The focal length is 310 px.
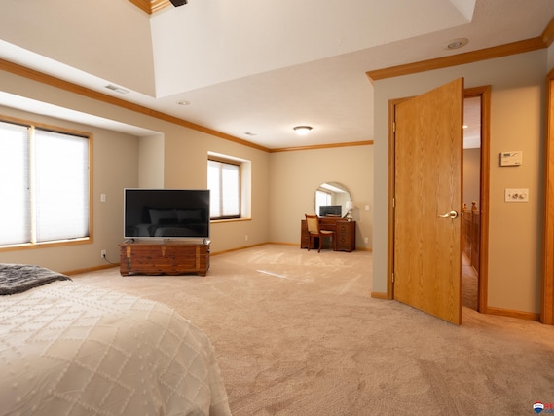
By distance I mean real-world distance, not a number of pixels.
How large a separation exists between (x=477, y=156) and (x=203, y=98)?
303 inches

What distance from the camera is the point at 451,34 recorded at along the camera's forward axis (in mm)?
2565

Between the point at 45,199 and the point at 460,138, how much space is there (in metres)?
4.88

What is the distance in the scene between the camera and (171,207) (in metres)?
4.59

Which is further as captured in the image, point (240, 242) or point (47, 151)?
point (240, 242)

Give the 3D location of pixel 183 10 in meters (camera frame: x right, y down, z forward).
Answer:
(-0.98, -2.07, 3.23)

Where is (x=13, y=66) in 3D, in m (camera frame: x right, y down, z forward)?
(-2.67, -1.43, 3.07)

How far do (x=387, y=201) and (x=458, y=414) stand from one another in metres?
2.11

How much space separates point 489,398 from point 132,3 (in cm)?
443

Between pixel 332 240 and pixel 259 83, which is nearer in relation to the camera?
pixel 259 83

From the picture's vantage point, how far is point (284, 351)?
2.18m

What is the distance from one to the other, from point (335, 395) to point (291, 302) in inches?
61.6

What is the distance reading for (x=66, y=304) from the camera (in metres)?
1.16

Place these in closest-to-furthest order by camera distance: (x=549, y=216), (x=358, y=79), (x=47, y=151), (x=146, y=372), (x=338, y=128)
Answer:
(x=146, y=372) → (x=549, y=216) → (x=358, y=79) → (x=47, y=151) → (x=338, y=128)

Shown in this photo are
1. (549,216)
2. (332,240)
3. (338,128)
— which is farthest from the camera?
(332,240)

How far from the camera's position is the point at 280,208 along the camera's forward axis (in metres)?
7.82

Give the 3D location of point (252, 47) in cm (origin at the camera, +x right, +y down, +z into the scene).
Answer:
(-25, -164, 316)

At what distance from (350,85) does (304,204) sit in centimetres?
415

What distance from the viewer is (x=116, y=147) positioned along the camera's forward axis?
485cm

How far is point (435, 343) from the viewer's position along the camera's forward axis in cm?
233

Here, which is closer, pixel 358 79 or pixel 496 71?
pixel 496 71

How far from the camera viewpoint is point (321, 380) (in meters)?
1.83

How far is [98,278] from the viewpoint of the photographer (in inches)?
162
